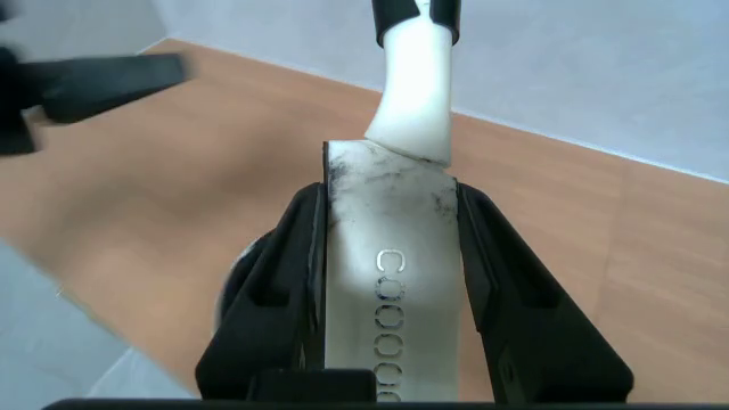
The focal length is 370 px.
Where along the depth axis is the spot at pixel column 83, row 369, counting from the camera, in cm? approx. 107.0 cm
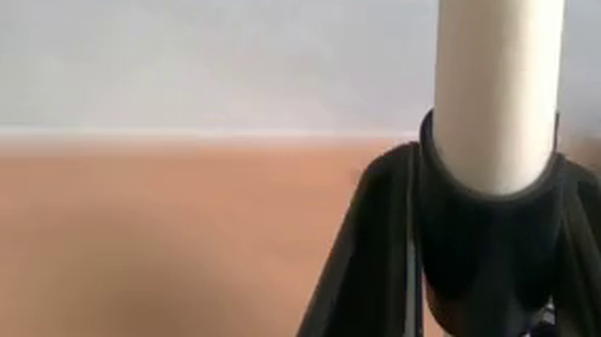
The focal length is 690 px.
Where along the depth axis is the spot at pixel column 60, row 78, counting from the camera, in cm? approx. 65.8 cm
